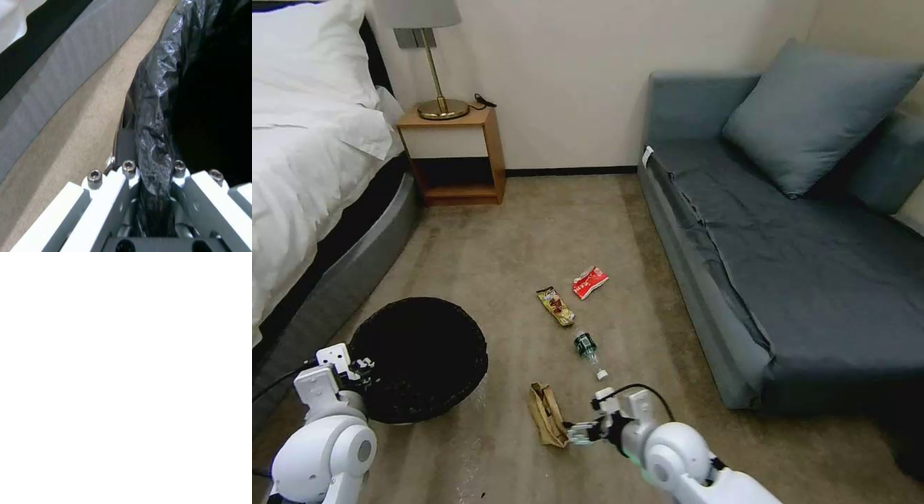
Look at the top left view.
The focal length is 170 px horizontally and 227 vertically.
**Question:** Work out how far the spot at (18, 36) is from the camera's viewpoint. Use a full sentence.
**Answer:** The camera is separated from the spot at (18, 36) by 33.7 cm.

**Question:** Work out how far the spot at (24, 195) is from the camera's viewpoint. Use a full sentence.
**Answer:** The camera is separated from the spot at (24, 195) by 47.0 cm.

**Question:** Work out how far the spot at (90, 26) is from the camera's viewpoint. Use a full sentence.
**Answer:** The camera is separated from the spot at (90, 26) by 58.3 cm.

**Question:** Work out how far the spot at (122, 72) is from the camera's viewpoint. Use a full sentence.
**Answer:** The camera is separated from the spot at (122, 72) by 68.3 cm.

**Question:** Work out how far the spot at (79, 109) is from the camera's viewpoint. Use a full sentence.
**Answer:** The camera is separated from the spot at (79, 109) by 60.6 cm.

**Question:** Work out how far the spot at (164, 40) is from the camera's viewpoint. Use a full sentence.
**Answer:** The camera is separated from the spot at (164, 40) by 12.9 cm.

